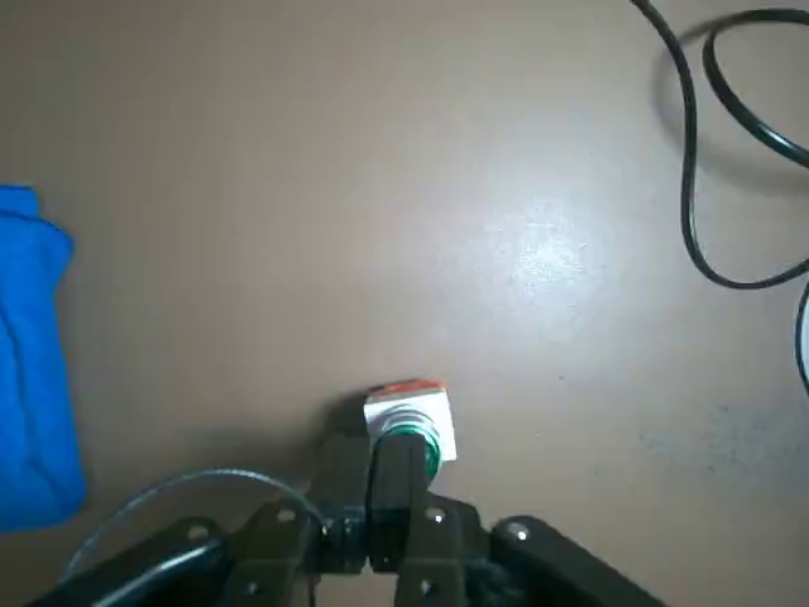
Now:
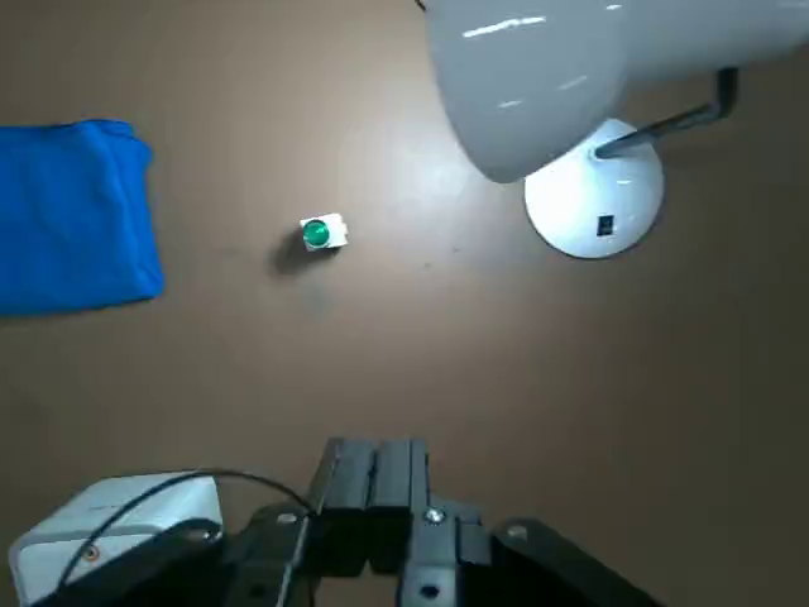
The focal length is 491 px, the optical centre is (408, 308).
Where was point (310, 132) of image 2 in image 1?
[379, 211]
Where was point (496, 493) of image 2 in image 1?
out of view
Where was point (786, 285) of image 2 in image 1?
out of view
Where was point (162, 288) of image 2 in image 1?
[80, 501]
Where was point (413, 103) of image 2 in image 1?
[586, 159]
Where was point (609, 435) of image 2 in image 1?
out of view
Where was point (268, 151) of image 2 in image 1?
[296, 246]
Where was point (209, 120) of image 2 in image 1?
[184, 186]
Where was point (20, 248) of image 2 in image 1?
out of view
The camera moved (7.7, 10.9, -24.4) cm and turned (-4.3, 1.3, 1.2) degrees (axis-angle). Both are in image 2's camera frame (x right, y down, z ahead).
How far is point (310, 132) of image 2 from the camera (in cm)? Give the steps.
Match in image 1: (379, 211)
Lens distortion: small
Without the rotation = (379, 211) rotated by (4.3, -1.3, -1.2) degrees = (365, 173)
Disparity in x = 365 − 310 = 55 px
Pixels from centre = 365 − 408 = -43 px
Depth = (focal length × move right − pixels from centre × move ahead) / disparity = (491 × 7.7 − (-43) × (-24.4)) / 55 = (3780.7 − 1049.2) / 55 = 2731.5 / 55 = 49.7 cm
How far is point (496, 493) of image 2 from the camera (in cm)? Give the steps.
Match in image 1: out of view, so can't triangulate
Depth ≈ 55.0 cm
